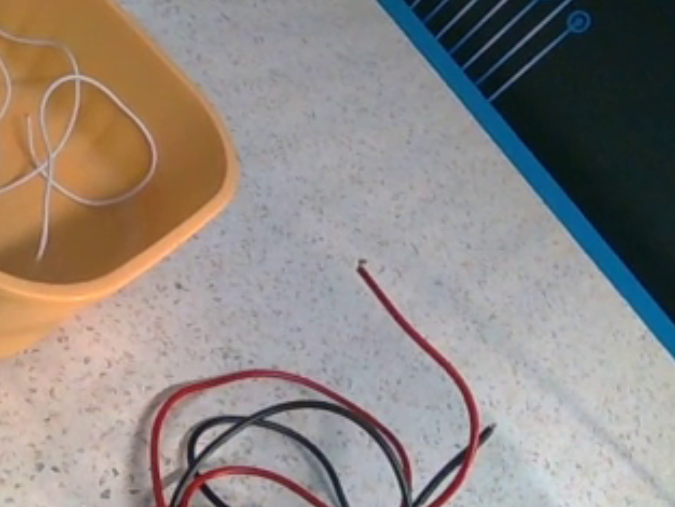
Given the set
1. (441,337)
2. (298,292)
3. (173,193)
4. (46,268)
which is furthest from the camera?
(441,337)

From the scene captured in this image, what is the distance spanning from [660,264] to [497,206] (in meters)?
0.18

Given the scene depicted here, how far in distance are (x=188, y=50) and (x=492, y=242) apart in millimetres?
246

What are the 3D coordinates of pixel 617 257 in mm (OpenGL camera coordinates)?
(231, -4, -745)

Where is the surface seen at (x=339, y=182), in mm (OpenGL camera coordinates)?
(0, 43, -515)

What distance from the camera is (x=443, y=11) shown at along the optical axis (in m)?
0.76

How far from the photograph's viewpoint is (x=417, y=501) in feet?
1.29

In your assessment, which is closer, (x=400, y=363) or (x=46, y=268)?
(x=46, y=268)

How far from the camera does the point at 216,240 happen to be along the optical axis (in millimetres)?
411

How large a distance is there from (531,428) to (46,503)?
301mm

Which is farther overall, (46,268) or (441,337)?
(441,337)

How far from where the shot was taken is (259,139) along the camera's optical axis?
0.49 meters

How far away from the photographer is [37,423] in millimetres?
290

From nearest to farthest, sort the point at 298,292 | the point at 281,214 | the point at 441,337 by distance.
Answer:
1. the point at 298,292
2. the point at 281,214
3. the point at 441,337

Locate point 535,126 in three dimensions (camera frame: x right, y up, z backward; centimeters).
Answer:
(16.6, 10.9, -75.0)

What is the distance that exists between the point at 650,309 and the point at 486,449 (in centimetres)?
33.1

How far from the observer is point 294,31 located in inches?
23.30

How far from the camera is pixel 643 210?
2.380 ft

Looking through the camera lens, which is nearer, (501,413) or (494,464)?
(494,464)

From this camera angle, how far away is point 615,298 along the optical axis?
0.67 meters

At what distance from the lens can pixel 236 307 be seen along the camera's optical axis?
0.39m

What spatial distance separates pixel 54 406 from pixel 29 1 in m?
0.18
